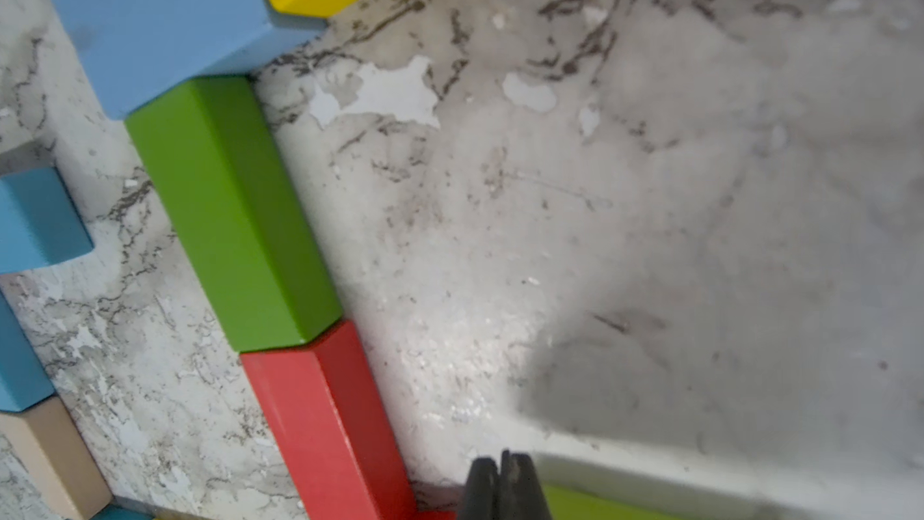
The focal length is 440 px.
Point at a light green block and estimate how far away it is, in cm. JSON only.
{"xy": [202, 138], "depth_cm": 9.6}
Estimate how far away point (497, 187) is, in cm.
9.0
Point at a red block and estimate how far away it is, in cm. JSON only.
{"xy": [315, 388], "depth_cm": 11.0}
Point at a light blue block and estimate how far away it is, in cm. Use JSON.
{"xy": [168, 14], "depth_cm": 8.8}
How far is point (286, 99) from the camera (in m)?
0.10
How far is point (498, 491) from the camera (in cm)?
8.5
